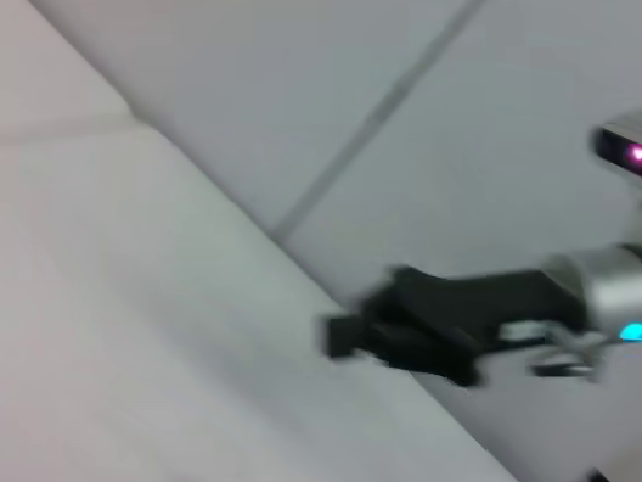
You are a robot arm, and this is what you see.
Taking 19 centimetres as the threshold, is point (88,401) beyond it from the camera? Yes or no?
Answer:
Yes.
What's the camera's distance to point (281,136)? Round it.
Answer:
Maybe 71 centimetres.
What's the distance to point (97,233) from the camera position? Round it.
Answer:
Estimated at 55 centimetres.
